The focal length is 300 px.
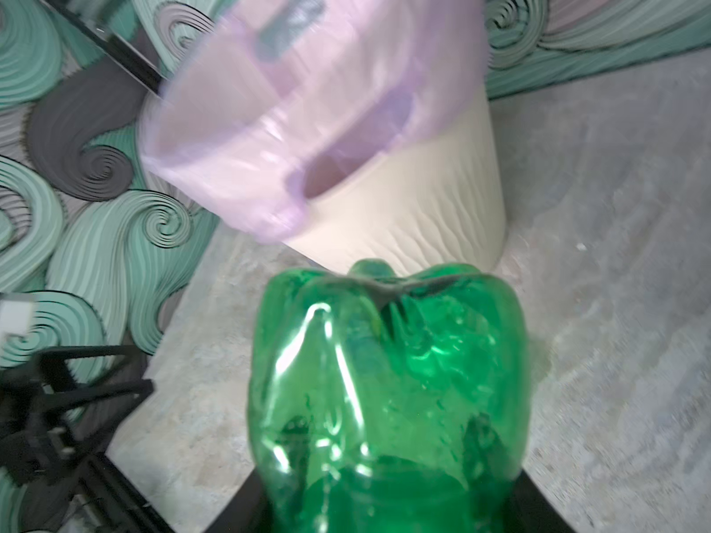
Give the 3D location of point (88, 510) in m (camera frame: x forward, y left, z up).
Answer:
(0.615, 0.489, -0.421)

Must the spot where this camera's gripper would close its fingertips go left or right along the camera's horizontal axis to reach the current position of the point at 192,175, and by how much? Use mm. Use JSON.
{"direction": "left", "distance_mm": 99}

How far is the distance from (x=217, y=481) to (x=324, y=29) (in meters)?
0.584

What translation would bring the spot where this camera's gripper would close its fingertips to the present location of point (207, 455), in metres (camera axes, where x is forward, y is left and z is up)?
(0.412, 0.240, -0.231)

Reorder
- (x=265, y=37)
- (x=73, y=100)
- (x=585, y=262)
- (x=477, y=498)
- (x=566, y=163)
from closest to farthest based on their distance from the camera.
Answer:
(x=477, y=498), (x=585, y=262), (x=265, y=37), (x=566, y=163), (x=73, y=100)

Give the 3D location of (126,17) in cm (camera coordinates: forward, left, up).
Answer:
(62.8, 44.3, 45.6)

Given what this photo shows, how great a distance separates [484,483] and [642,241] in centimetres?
35.2

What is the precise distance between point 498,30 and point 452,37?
36.8cm

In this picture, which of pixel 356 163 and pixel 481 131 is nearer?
pixel 356 163

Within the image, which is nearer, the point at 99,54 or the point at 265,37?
the point at 265,37

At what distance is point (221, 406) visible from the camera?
53.3cm

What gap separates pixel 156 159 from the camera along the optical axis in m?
0.203

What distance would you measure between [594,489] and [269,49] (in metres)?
0.500

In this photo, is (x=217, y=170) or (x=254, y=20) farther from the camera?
(x=254, y=20)

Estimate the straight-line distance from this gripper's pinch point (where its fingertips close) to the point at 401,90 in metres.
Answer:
0.154

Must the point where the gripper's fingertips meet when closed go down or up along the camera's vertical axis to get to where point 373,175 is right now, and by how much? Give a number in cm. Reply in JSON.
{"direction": "up", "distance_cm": 10.2}

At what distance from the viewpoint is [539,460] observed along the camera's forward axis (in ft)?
0.862

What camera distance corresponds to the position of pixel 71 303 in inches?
26.04

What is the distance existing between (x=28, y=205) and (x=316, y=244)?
68.2 centimetres

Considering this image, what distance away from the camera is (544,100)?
1.349 ft

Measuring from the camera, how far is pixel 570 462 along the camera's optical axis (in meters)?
0.250

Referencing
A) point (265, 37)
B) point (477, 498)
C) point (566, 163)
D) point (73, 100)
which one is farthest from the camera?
point (73, 100)

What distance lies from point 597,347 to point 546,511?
11.40 inches

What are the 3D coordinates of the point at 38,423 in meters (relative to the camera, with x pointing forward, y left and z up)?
(0.262, 0.244, -0.113)

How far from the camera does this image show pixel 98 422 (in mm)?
303

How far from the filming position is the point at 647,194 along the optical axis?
293 millimetres

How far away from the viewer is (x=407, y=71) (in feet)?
0.504
